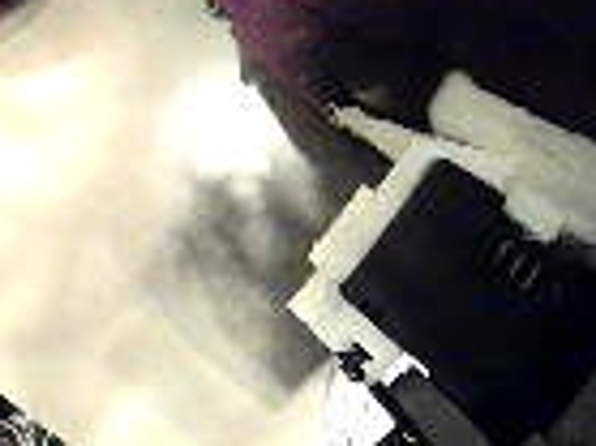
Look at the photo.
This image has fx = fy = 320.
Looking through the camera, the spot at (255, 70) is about 4.7 inches away.
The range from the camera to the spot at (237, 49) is 4.7 inches.
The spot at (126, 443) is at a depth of 4.6 inches.
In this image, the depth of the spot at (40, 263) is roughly 4.5 inches.
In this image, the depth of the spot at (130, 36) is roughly 4.6 inches.
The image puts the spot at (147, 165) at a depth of 4.6 inches.
